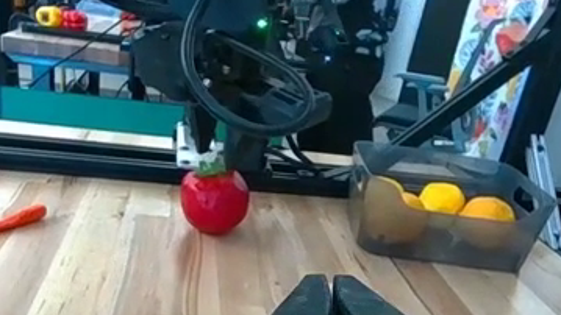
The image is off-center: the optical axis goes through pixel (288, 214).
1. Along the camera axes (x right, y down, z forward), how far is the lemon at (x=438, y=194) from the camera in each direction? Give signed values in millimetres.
(170, -21, 572)
